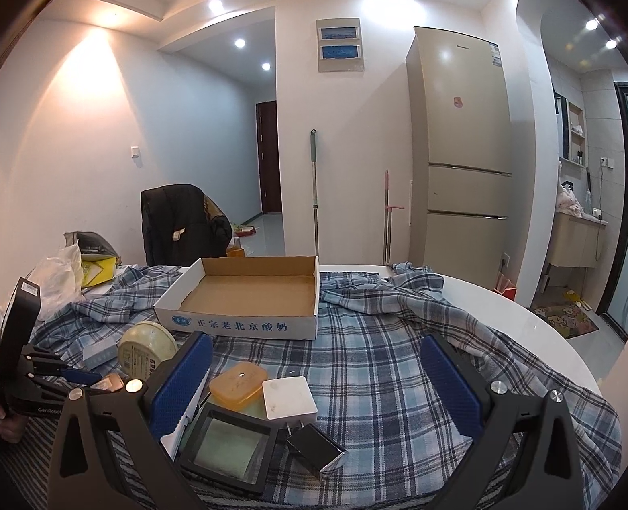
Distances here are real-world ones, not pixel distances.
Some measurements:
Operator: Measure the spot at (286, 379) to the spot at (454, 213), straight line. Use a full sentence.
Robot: The straight-line distance between the spot at (286, 379) and the spot at (454, 213) is 1244 mm.
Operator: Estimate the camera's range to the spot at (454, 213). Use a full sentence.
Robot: The distance between the lens and the spot at (454, 213) is 1139 mm.
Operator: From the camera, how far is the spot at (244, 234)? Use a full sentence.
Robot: The scene depth at the spot at (244, 234) is 3327 mm.
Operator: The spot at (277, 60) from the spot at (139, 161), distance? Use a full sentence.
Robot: From the spot at (277, 60) to the spot at (139, 161) it is 1425 mm.
